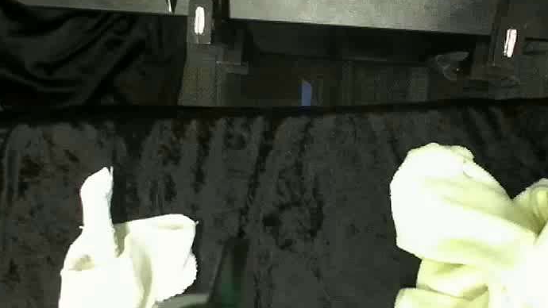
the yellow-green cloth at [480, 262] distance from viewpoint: 424 mm
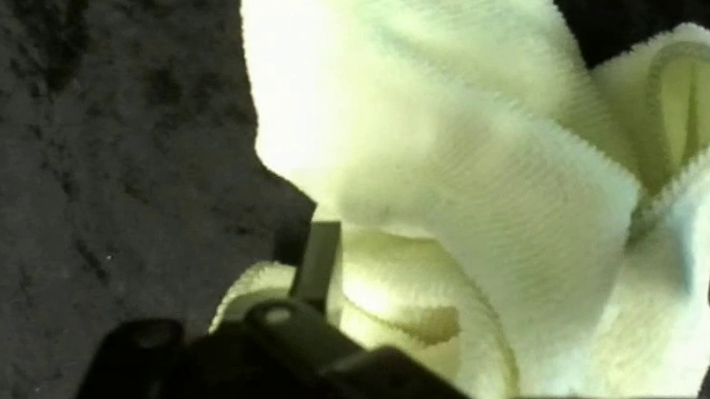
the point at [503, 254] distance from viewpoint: 159 mm
